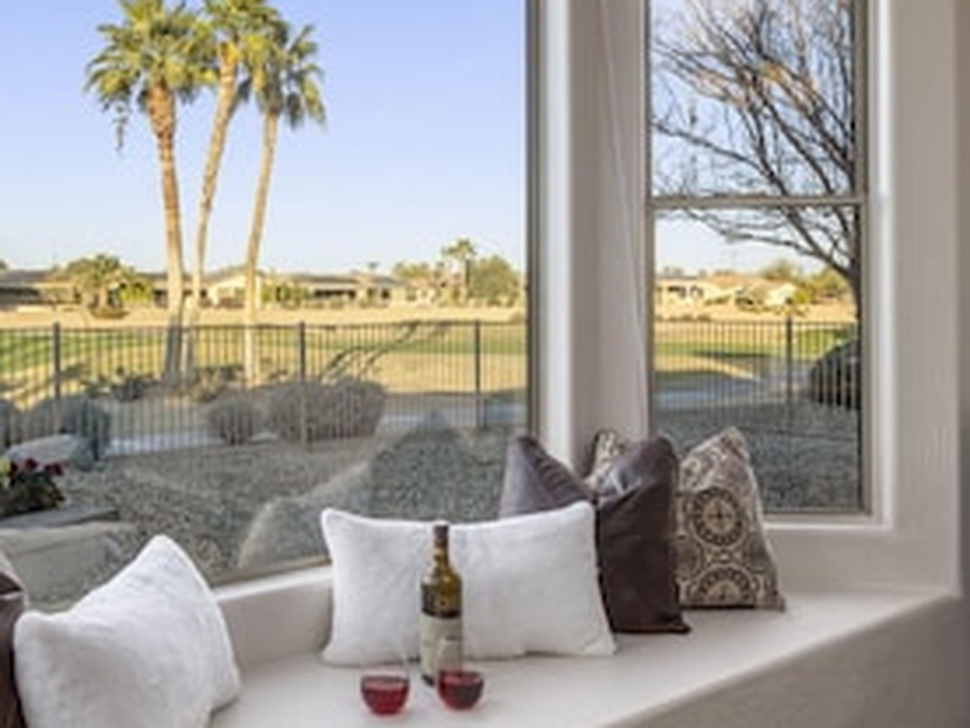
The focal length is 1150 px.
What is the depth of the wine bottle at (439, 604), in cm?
222.7
